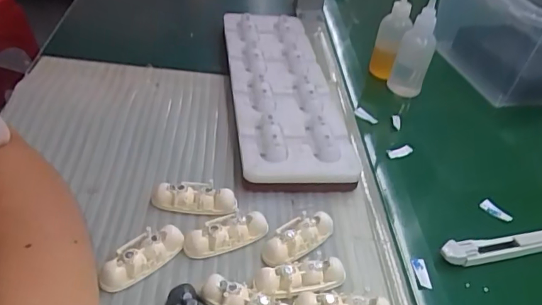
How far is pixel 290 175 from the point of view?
403 millimetres

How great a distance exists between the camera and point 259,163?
40.8 cm

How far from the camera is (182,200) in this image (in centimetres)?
37.4

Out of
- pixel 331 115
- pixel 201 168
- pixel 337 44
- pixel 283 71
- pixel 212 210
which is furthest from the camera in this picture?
pixel 337 44

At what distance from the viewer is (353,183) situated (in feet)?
1.35

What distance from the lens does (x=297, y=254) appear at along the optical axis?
348 millimetres

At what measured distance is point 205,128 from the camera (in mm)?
460

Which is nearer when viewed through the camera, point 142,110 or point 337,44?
point 142,110

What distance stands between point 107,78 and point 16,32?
0.98 m

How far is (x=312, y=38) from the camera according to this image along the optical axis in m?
0.67

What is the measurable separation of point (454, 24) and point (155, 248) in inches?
20.89

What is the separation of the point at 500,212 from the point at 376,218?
0.12 meters

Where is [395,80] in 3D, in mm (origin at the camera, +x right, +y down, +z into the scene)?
(145, -84, 579)

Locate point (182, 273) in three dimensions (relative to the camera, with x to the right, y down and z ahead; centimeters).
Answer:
(-6.1, 8.4, 33.7)

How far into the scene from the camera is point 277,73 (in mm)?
534

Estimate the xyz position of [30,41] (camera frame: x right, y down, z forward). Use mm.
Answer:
(-647, -299, 1340)

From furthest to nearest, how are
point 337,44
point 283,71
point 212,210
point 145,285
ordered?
point 337,44 > point 283,71 > point 212,210 > point 145,285

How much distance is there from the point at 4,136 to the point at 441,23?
0.58 metres

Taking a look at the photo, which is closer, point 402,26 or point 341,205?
point 341,205

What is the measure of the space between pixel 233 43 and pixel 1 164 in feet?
1.17

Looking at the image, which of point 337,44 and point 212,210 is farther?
point 337,44

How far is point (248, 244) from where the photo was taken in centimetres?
35.7
